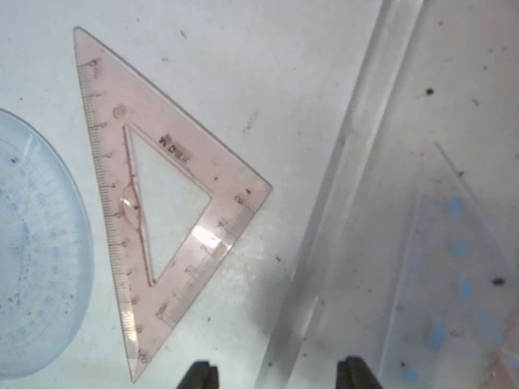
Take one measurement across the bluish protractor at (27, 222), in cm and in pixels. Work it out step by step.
Real size ≈ 9.4 cm
Opposite edges: (17, 116), (42, 368)
Apparent size = √((42 − 17)² + (368 − 116)²) = 253 px
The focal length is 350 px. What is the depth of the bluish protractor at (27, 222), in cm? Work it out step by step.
Depth = focal length × real size ÷ apparent size = 350 × 9.4 ÷ 253 = 13.0 cm
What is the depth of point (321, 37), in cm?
10.6
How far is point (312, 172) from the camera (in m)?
0.110
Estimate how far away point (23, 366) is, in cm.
14.6
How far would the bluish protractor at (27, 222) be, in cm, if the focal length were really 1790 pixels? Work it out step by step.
Depth = focal length × real size ÷ apparent size = 1790 × 9.4 ÷ 253 = 66.5 cm
